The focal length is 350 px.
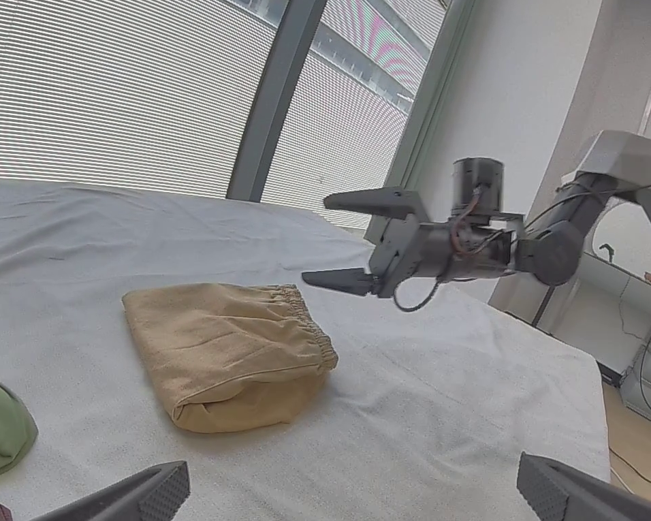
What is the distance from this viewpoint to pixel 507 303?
2.358 meters

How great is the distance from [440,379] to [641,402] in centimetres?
230.5

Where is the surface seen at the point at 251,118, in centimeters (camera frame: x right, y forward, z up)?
(-33.3, 151.7, 63.5)

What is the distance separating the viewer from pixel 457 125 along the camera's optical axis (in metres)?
2.026

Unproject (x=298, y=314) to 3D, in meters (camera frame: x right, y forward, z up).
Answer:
(-0.039, 0.495, -0.076)

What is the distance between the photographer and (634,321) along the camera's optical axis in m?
1.969

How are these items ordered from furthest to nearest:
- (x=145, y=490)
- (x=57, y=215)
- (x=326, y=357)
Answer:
(x=57, y=215) > (x=326, y=357) > (x=145, y=490)

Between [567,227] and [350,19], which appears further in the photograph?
[350,19]

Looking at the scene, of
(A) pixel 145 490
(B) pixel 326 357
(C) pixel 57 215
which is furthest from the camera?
(C) pixel 57 215

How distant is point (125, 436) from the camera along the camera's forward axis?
0.878ft

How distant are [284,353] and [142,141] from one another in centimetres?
115.6

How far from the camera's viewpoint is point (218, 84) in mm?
1336

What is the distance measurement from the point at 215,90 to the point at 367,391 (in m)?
1.338

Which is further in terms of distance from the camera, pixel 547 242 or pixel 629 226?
pixel 629 226

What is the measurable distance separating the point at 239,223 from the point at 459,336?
734 mm

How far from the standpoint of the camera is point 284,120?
150.6cm

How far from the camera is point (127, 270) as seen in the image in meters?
0.556

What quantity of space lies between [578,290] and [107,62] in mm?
2976

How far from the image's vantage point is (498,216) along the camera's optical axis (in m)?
0.343

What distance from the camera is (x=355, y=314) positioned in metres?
0.705

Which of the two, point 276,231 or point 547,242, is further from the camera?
point 276,231

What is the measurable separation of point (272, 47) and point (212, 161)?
57.2 cm

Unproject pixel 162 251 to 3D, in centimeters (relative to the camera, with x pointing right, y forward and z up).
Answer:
(-33.5, 69.2, 2.1)
